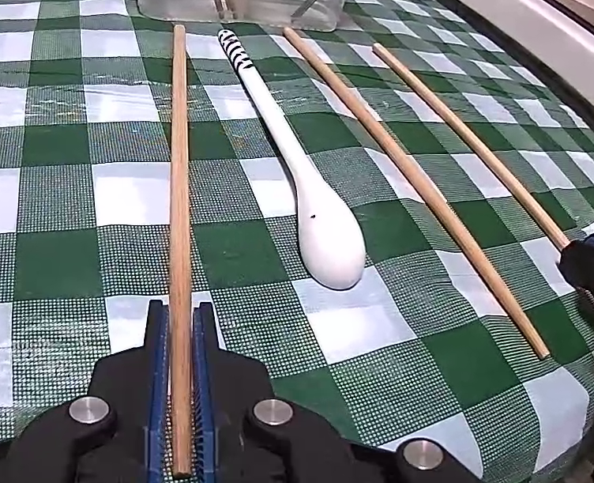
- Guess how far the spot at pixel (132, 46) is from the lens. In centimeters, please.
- 23.3 centimeters
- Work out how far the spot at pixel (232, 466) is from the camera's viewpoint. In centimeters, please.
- 7.2 centimeters
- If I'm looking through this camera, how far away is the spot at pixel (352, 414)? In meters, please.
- 0.125 meters
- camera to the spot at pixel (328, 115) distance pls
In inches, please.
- 8.8 inches
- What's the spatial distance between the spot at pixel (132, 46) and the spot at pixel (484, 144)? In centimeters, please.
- 20.2 centimeters
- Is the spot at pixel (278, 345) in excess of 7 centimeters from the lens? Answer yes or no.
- yes
